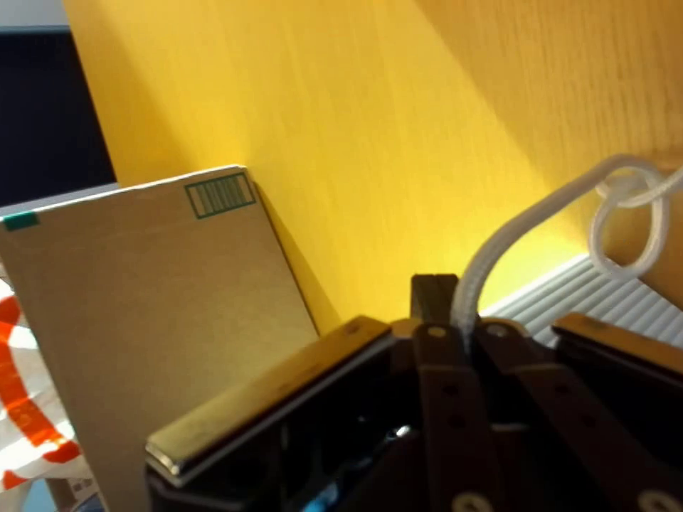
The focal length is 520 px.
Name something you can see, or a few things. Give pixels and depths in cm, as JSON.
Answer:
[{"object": "smooth yellow-orange wooden table", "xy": [357, 107], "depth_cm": 46.6}]

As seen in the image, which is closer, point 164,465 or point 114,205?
point 164,465

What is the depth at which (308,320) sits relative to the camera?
612mm

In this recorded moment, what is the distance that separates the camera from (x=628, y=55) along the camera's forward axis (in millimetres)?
300

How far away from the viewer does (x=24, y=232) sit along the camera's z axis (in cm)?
46.6

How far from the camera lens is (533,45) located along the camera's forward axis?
1.108 ft

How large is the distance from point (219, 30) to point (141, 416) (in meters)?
0.42

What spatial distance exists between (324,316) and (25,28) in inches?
83.16

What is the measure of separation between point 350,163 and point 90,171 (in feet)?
6.79

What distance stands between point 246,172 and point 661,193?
0.43m

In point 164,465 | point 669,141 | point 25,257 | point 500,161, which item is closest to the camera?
point 164,465

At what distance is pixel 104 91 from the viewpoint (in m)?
0.88

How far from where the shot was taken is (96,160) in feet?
7.41

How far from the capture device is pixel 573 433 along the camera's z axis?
8.4cm

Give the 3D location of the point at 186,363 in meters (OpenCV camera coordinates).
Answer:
(-0.154, 0.107, 0.520)

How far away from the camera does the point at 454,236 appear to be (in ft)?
1.40

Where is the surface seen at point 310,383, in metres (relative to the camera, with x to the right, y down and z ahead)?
(-0.006, 0.026, 0.105)

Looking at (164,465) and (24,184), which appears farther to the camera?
(24,184)
